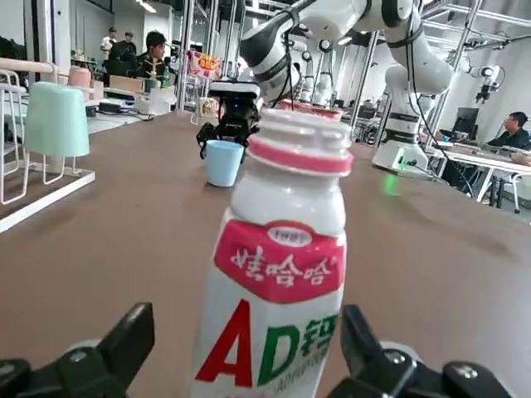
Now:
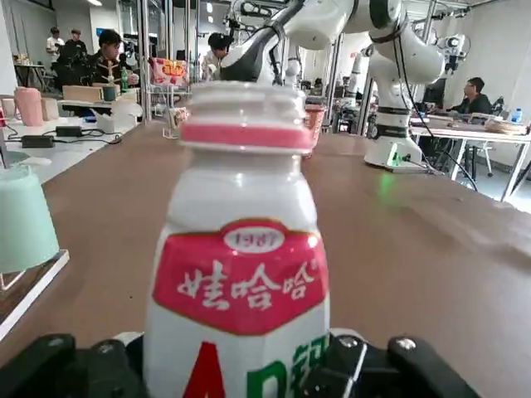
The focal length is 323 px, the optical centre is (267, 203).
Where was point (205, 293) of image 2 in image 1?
moved
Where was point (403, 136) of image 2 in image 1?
[411, 142]
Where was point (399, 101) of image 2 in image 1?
[408, 108]
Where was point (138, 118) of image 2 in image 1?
[172, 106]
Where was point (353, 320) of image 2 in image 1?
hidden
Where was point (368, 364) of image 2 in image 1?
on the gripper
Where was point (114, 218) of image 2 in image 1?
[135, 163]
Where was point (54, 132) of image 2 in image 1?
[97, 106]
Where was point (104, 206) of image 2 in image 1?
[129, 156]
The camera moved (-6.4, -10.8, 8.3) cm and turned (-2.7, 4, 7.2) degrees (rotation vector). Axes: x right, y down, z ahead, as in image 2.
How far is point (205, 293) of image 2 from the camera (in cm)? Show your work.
In image 1: it moved, so can't triangulate
Estimated depth ≈ 7.7 cm
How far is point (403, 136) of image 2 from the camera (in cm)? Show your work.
In image 1: (411, 142)
Lens distortion: small
Corrected for the turn = (411, 142) rotated by (2.7, -4, -7.2) degrees = (377, 112)
Parallax in x = 377 - 403 = -26 px
Pixels from centre = 377 - 267 = 110 px
Depth = (focal length * move right - pixels from centre * move ahead) / parallax = (323 * (-6.4) - 110 * 8.3) / (-26) = (-2067.2 - 913) / (-26) = -2980.2 / (-26) = 114.6 cm
